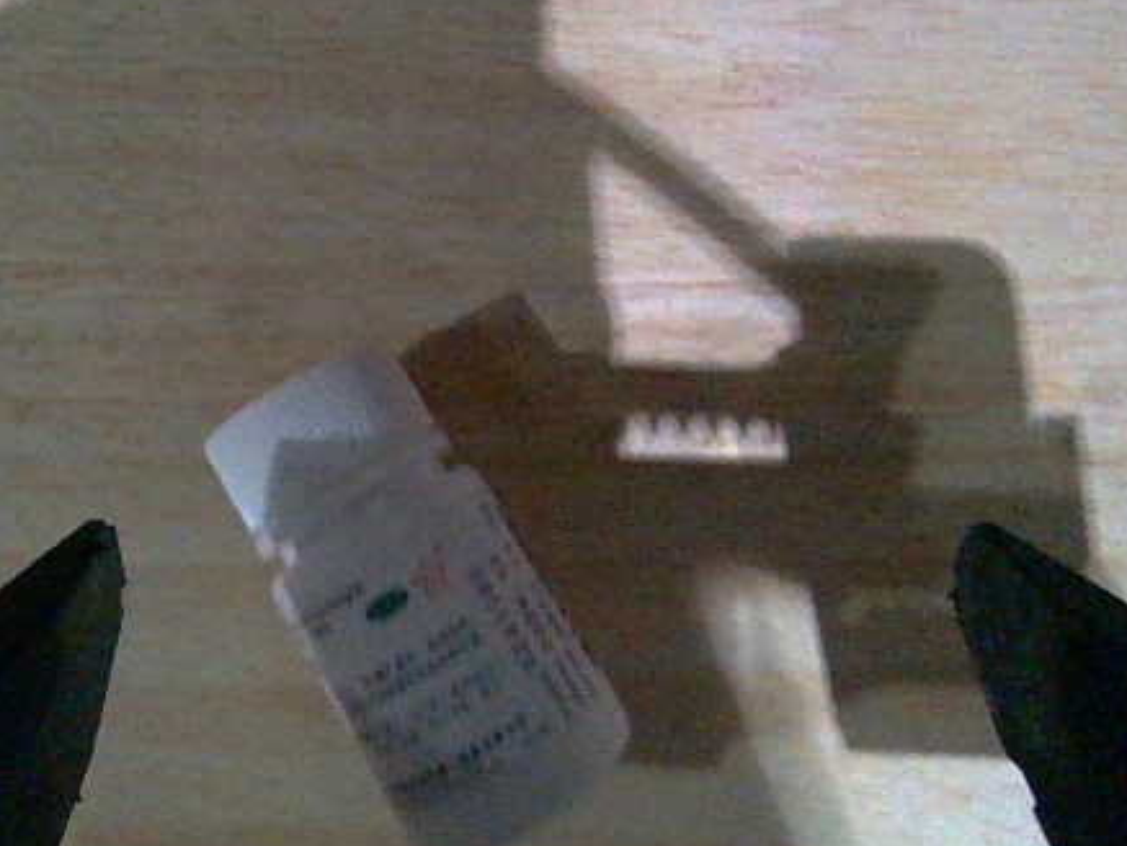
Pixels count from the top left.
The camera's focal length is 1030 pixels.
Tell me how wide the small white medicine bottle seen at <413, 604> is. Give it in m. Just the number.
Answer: 0.025
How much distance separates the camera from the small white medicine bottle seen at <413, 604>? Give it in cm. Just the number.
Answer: 10.7
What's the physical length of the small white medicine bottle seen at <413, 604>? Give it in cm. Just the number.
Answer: 5.3
